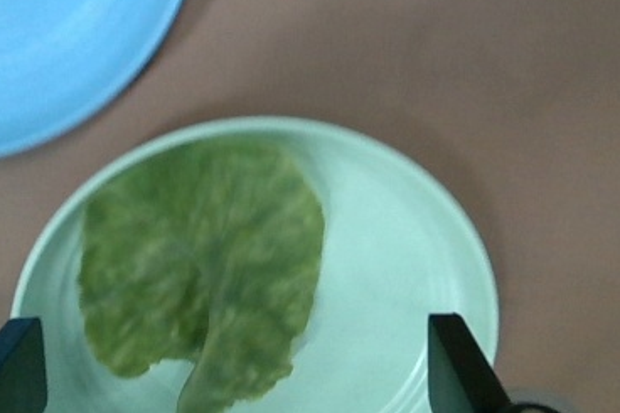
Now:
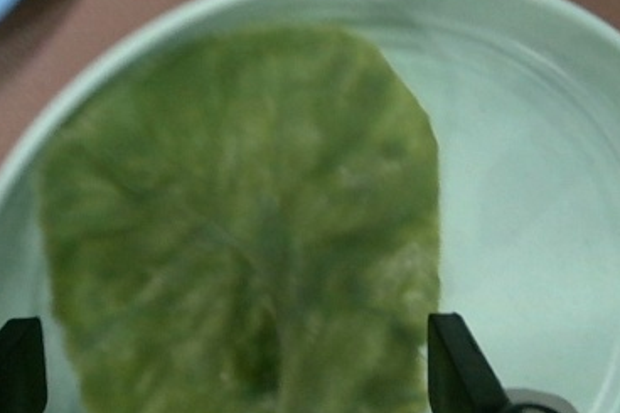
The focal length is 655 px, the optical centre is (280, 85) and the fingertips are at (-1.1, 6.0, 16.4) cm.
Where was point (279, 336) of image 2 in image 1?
[209, 316]
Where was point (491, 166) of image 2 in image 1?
[356, 234]
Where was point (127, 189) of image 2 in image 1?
[135, 217]
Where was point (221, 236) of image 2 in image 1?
[185, 252]
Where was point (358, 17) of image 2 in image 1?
[288, 143]
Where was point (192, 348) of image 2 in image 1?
[157, 314]
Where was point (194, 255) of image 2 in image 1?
[167, 260]
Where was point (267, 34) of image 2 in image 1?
[232, 143]
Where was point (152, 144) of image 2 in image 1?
[155, 195]
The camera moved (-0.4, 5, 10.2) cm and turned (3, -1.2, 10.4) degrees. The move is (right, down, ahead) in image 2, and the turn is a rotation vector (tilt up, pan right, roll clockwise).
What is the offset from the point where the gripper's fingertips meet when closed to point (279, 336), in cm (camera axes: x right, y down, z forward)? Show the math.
Same point in image 1: (209, 316)
Lens distortion: small
Without the rotation = (209, 316) rotated by (-3, 1.2, -10.4) degrees = (268, 363)
Parallax in y = 363 − 336 = 27 px
Pixels from centre = 363 − 85 = 278 px
Depth = (focal length × move down − pixels from centre × move ahead) / parallax = (655 × 5 − 278 × 10.2) / 27 = (3275 − 2835.6) / 27 = 439.4 / 27 = 16.3 cm
Right of the camera = (x − centre x) × depth / focal length = (279 − 280) × 16.3 / 655 = 0.0 cm
Down from the camera = (y − centre y) × depth / focal length = (336 − 85) × 16.3 / 655 = 6.2 cm
From the fingertips = (right, down, depth) − fingertips = (0.0, 6.2, 16.3) − (-1.1, 6.0, 16.4) = (1.1, 0.2, -0.1) cm
Would closing now pinch that exact spot? yes
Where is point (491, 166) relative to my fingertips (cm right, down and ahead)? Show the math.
Same point in image 1: (356, 234)
Lens distortion: small
Without the rotation = (356, 234) rotated by (-3, 1.2, -10.4) degrees = (400, 253)
Parallax in x = 400 − 491 = -91 px
Pixels from centre = 400 − 280 = 120 px
Depth = (focal length × move right − pixels from centre × move ahead) / parallax = (655 × (-0.4) − 120 × 10.2) / (-91) = (-262 − 1224) / (-91) = -1486 / (-91) = 16.3 cm
Right of the camera = (x − centre x) × depth / focal length = (491 − 280) × 16.3 / 655 = 5.3 cm
Down from the camera = (y − centre y) × depth / focal length = (166 − 85) × 16.3 / 655 = 2.0 cm
From the fingertips = (right, down, depth) − fingertips = (5.3, 2.0, 16.3) − (-1.1, 6.0, 16.4) = (6.4, -4.0, -0.1) cm
Would closing now pinch that exact spot? no
